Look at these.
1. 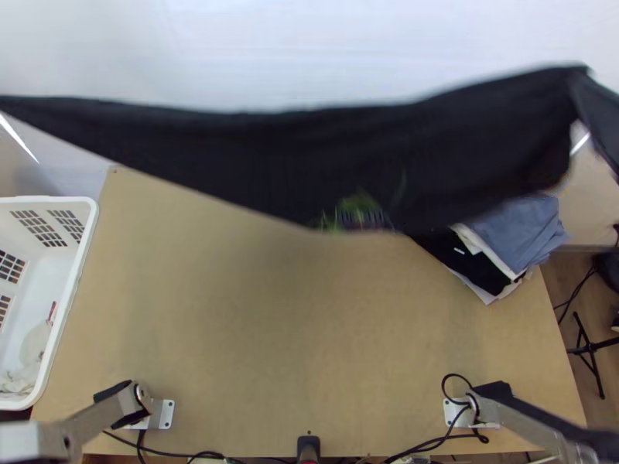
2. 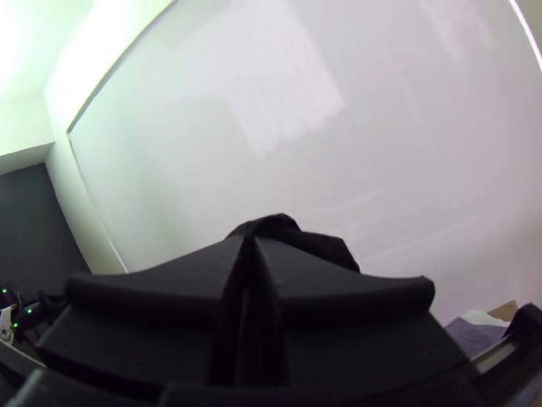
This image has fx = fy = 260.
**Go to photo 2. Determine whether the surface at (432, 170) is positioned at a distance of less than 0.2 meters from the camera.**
no

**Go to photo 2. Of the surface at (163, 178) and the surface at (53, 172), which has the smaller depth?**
the surface at (163, 178)

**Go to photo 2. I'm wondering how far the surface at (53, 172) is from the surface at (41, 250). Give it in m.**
0.541 meters

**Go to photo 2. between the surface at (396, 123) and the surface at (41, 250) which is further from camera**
the surface at (41, 250)

